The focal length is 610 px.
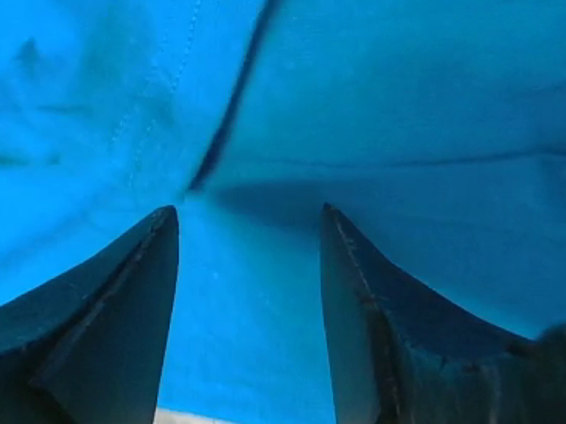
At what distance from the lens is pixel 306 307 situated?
0.572 ft

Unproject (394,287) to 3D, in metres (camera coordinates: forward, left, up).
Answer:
(0.097, -0.017, -0.012)

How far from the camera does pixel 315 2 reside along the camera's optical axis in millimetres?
132

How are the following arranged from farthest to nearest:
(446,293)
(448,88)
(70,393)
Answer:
(446,293)
(448,88)
(70,393)

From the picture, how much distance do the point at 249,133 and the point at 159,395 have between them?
10.5 cm

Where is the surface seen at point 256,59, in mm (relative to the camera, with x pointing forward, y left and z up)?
(144, 6, 37)

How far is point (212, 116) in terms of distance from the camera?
0.155 metres

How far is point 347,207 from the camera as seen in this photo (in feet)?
0.507

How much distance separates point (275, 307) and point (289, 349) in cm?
1.4

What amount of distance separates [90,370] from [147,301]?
0.035m

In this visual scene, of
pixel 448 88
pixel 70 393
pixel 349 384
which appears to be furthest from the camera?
pixel 448 88

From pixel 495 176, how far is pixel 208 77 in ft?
0.238

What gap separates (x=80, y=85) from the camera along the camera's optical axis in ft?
0.539

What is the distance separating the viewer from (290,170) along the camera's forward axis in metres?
0.155

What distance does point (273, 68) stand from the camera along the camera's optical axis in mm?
143

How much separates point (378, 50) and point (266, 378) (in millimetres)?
108

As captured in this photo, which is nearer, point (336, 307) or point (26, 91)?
point (336, 307)

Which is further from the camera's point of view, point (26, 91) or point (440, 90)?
point (26, 91)

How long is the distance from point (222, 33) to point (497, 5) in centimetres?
6.2

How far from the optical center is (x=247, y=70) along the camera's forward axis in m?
0.146

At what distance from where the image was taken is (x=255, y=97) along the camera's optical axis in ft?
0.488

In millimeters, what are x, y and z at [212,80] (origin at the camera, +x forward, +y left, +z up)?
(150, 18, 33)
